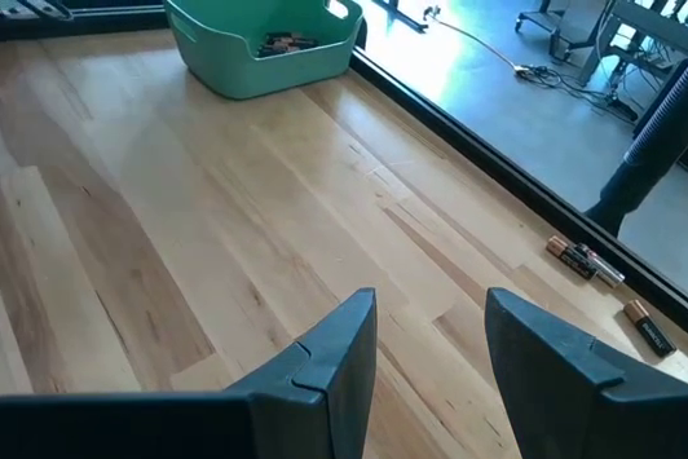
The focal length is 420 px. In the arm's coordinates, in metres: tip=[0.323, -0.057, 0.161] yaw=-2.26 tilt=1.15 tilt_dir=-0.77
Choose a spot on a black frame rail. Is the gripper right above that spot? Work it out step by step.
Black frame rail: at (640, 276)
Going straight down, the gripper lands: below the picture
Gap right in the picture ≈ 0.241 m
Gap up in the picture ≈ 0.176 m
Picture right, in the arm's axes = (cos(yaw), sin(yaw)) = (cos(-2.26), sin(-2.26)) = (-0.636, -0.772)
Picture up, in the arm's axes = (-sin(yaw), cos(yaw)) = (0.772, -0.636)
Move = gap right * picture right + gap up * picture up = 0.241 * (-0.636, -0.772) + 0.176 * (0.772, -0.636) = (-0.017, -0.298) m
Goal = tip + move = (0.323, -0.057) + (-0.017, -0.298) = (0.306, -0.355) m
Length of the move = sqrt((-0.017)^2 + (-0.298)^2) = 0.298 m
Lined up (within 0.02 m)? 0.298 >= 0.02, so no
